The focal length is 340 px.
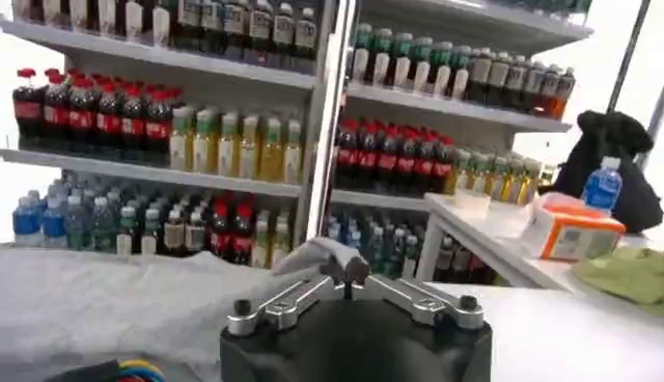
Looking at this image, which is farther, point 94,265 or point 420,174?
point 420,174

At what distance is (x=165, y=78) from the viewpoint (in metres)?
1.32

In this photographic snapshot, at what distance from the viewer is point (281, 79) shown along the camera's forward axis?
1.09 metres

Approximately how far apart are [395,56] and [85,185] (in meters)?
1.20

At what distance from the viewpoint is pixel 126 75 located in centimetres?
130.0

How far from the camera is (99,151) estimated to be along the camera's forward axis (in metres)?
1.06

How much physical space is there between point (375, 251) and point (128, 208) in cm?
85.2

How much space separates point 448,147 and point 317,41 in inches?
23.13

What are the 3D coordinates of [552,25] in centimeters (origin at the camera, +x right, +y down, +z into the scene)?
(78.6, -62.4, 123.5)

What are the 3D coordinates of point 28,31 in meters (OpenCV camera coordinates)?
(-0.868, -0.466, 0.961)

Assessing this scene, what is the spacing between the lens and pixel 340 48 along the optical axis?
3.087 feet

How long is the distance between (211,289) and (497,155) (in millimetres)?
1291

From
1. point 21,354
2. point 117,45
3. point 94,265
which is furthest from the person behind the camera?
point 117,45

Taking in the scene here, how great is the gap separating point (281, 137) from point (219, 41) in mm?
356

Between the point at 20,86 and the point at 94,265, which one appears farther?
the point at 20,86

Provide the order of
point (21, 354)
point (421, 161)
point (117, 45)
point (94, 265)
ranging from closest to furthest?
point (21, 354)
point (94, 265)
point (117, 45)
point (421, 161)

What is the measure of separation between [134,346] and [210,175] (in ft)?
2.90

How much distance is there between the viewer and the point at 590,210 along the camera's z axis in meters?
0.68

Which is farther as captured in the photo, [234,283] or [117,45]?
[117,45]

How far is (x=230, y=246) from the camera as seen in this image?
1.18 m

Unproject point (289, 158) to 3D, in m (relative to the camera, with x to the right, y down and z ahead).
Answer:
(-0.154, -0.130, 1.147)

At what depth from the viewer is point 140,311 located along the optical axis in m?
0.31

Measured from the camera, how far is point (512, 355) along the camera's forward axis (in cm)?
34.1
